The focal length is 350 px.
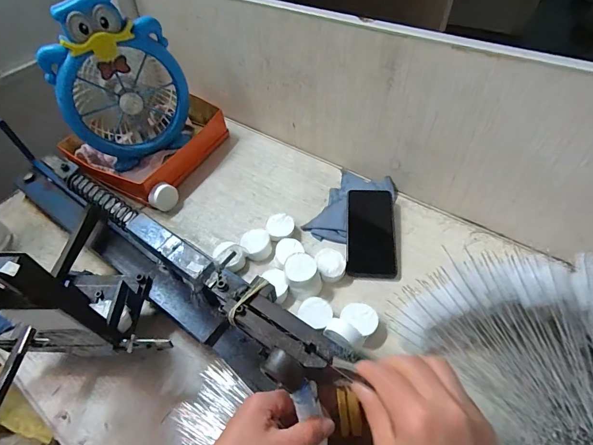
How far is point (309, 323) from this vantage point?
48.4cm

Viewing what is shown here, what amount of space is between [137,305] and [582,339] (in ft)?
1.86

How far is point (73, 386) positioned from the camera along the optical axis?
47.0 cm

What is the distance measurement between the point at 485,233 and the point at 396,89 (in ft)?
0.90

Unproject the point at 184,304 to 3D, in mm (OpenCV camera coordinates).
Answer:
(-157, 113, 476)

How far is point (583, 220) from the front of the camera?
1.630ft

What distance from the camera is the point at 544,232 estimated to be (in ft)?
1.76

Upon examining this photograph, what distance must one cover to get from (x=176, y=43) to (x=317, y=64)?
0.39m

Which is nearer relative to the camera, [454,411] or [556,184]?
[454,411]

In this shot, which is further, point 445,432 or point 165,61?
point 165,61

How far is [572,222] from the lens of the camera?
50.5 cm

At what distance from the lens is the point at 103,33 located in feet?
1.82

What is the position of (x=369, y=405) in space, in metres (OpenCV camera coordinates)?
(0.056, 0.143, 0.275)

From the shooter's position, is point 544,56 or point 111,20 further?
point 111,20

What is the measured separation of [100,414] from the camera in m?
0.45

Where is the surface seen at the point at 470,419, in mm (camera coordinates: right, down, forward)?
(111, 126, 229)

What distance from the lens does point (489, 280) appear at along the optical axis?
45.0cm

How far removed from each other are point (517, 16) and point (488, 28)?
0.19 metres

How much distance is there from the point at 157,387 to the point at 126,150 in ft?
1.50

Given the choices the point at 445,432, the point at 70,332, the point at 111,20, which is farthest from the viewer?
the point at 111,20

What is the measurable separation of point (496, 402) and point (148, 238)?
1.531ft

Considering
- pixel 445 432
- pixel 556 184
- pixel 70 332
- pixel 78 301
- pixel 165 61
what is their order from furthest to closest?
1. pixel 165 61
2. pixel 556 184
3. pixel 78 301
4. pixel 70 332
5. pixel 445 432

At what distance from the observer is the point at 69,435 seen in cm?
43.2
